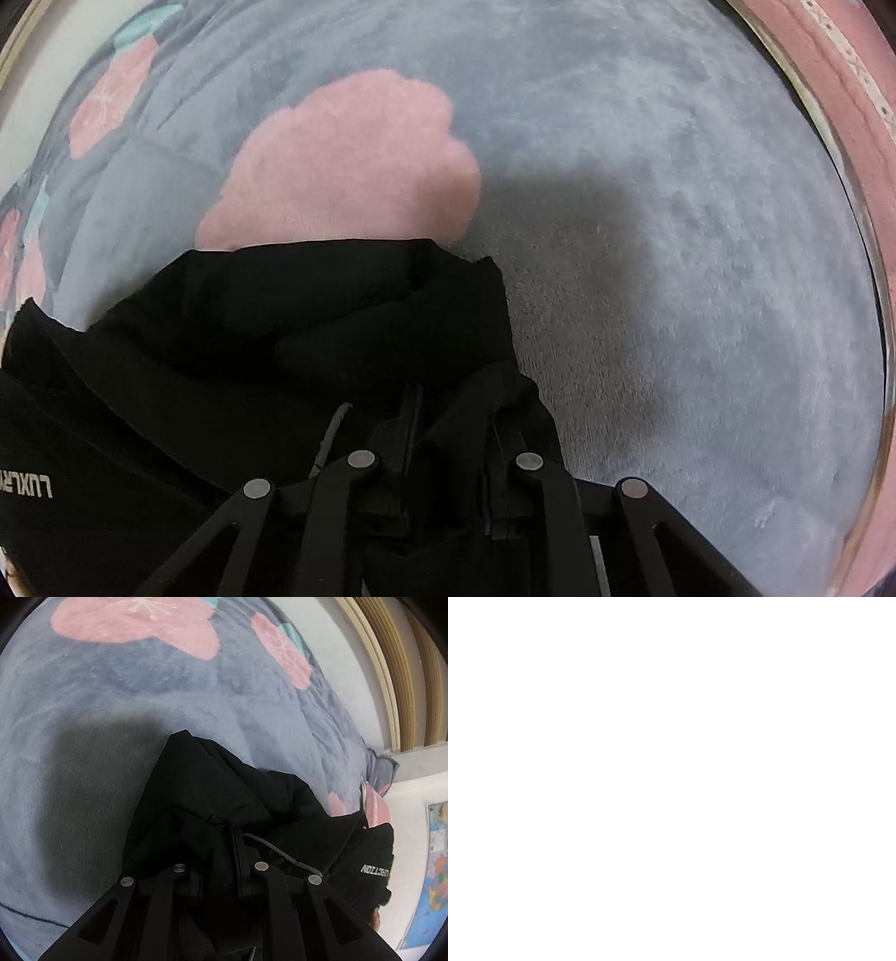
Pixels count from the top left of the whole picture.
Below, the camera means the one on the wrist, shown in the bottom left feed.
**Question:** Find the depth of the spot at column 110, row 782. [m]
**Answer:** The range from the camera to the spot at column 110, row 782 is 0.086 meters.

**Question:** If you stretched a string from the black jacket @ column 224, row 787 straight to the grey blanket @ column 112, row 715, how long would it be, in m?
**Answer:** The black jacket @ column 224, row 787 and the grey blanket @ column 112, row 715 are 0.094 meters apart.

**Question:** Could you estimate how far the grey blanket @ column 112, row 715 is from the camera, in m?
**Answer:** From the look of it, the grey blanket @ column 112, row 715 is 0.089 meters from the camera.

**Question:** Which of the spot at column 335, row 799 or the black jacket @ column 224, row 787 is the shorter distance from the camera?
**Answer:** Of the spot at column 335, row 799 and the black jacket @ column 224, row 787, the one in front from the camera's view is the black jacket @ column 224, row 787.

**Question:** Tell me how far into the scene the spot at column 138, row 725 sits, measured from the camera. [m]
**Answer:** The depth of the spot at column 138, row 725 is 0.100 meters.

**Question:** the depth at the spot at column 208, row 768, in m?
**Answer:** From the look of it, the spot at column 208, row 768 is 0.121 meters from the camera.

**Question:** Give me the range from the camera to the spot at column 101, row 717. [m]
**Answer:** The distance from the camera to the spot at column 101, row 717 comes out to 0.084 meters.

